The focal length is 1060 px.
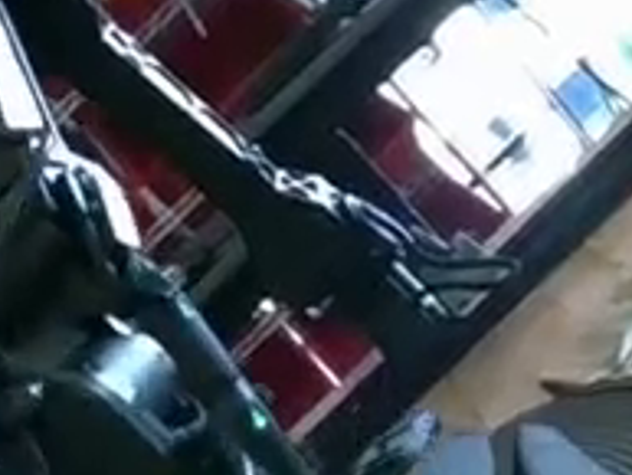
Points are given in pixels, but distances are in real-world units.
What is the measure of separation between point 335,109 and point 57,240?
652 mm

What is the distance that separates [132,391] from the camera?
0.42m

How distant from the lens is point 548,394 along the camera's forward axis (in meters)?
0.60

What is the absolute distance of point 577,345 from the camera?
61.2 cm

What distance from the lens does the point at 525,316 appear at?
0.73m

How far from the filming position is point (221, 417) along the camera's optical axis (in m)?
0.47

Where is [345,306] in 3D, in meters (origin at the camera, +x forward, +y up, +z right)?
(0.770, -0.050, 0.023)

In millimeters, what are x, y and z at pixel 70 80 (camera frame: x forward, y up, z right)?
(683, 97, -151)

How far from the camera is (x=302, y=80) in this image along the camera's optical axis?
1.08 meters

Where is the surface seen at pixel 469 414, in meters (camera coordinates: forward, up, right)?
(0.669, -0.113, 0.099)

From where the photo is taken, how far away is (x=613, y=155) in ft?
2.57

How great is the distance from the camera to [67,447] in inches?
16.19

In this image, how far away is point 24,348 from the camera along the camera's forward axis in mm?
433
